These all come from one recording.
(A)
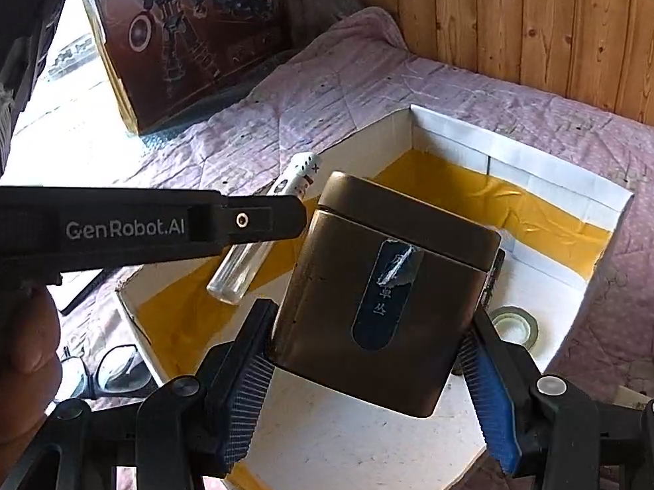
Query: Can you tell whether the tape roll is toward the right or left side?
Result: right
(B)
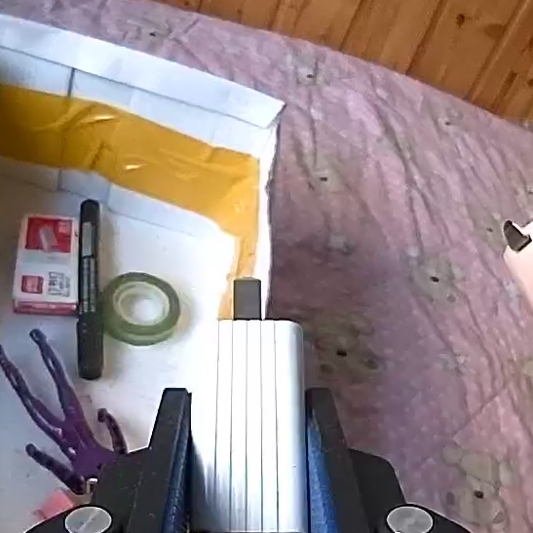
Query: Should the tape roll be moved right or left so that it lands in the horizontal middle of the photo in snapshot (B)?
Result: right
